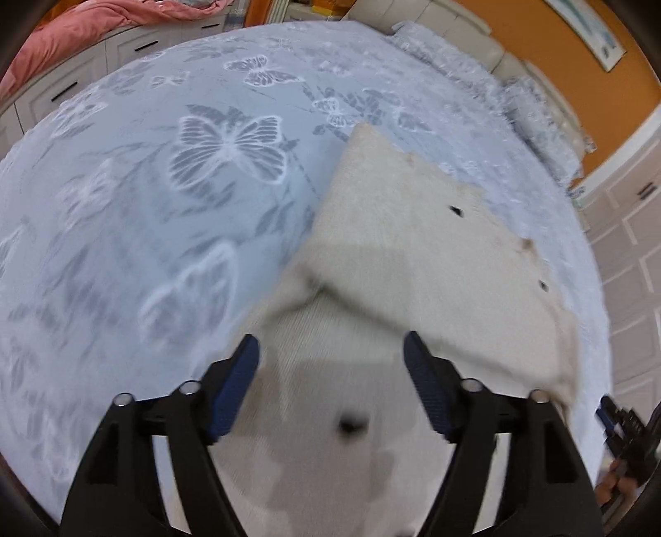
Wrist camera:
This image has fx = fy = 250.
Q1. How far into the scene is the small cream knit garment at x=421, y=247, counting from the camera in m? Tell me briefly.
A1. The depth is 0.215 m.

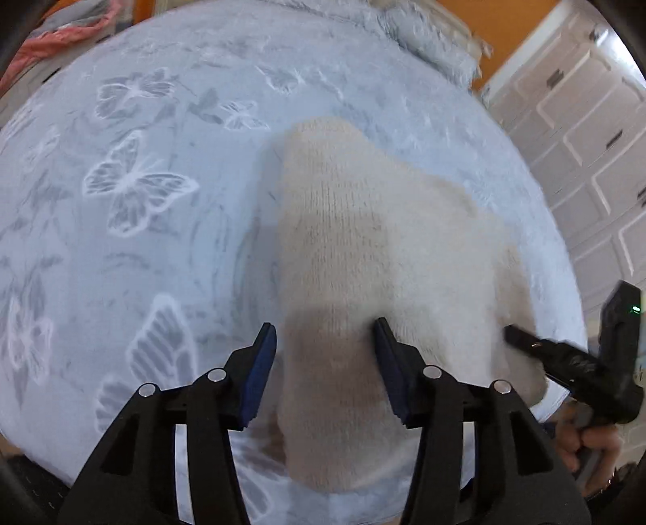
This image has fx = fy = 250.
Q2. How far into the scene is the surface at x=202, y=353, counting from the camera in m? Tell me briefly.
A2. The depth is 0.133 m.

